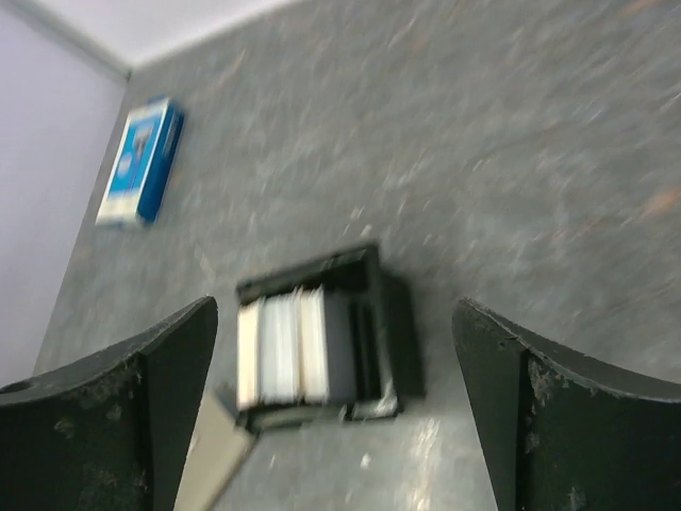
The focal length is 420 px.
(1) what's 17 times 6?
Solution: 17 times 6 is 102.
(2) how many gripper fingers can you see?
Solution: There are two gripper fingers in view.
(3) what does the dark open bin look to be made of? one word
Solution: Plastic
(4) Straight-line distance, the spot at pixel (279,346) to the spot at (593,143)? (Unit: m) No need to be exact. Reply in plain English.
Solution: Roughly 0.30 m in a straight line.
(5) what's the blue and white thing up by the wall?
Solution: a small box
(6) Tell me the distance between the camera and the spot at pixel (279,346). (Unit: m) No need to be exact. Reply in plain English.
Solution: It's roughly 0.35 m from the lens.
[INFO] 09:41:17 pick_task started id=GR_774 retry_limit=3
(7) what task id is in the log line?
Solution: The task id is GR_774.
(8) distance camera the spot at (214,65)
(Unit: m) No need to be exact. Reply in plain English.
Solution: Depth: 0.65 m.
